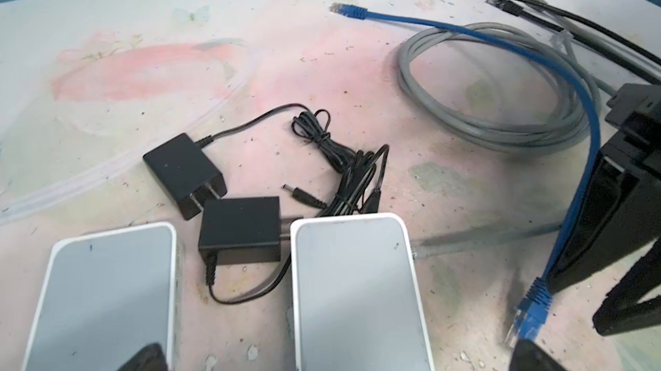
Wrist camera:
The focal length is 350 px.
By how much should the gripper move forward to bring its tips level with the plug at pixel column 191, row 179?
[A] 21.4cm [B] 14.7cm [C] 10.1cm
B
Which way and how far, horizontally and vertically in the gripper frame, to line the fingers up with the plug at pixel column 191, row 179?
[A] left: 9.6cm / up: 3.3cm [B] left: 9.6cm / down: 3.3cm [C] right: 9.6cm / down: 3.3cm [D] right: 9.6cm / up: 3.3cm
B
